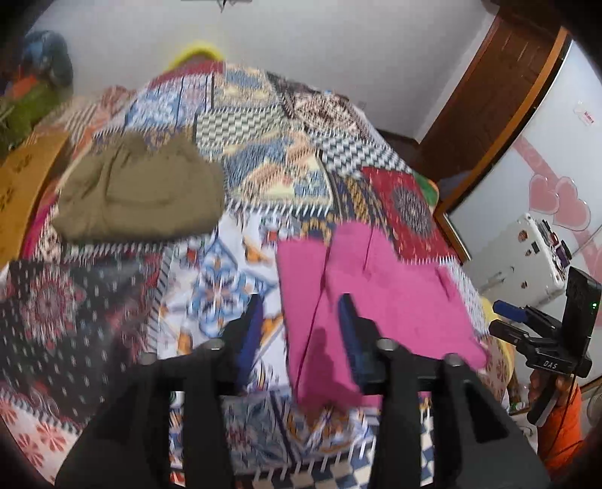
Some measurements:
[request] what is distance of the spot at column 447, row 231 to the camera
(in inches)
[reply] 50.0 in
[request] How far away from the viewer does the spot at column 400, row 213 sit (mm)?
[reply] 375 mm
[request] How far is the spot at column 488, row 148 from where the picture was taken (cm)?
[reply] 128.0 cm
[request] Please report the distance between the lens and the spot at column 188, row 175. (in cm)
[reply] 30.2 cm
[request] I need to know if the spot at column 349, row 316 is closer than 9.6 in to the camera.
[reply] Yes
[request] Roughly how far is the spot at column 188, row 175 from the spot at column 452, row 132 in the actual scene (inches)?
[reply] 86.3 in
